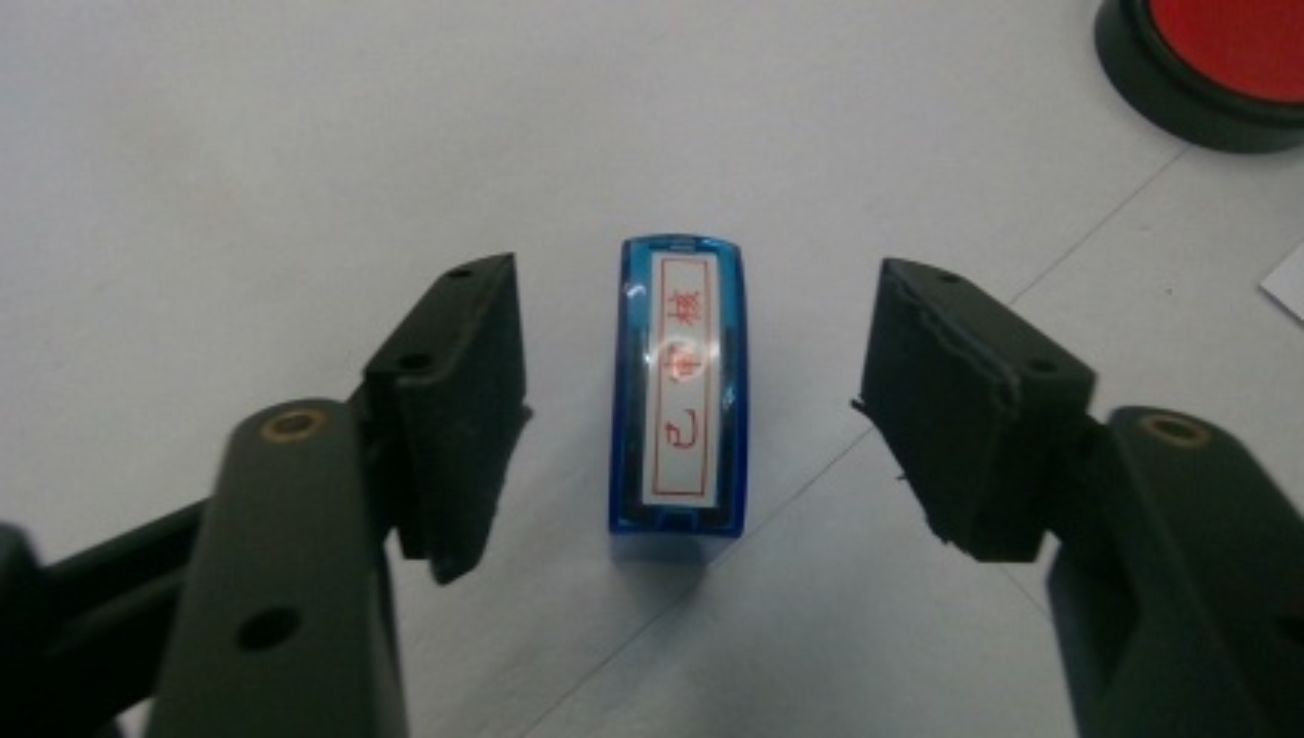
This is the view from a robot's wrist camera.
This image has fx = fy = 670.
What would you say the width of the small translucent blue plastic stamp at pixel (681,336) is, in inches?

About 0.7 in, judging by the image.

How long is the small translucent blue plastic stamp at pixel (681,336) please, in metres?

It comes to about 0.045 m.

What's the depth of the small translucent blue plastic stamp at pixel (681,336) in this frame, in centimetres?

That's 9.6 cm.

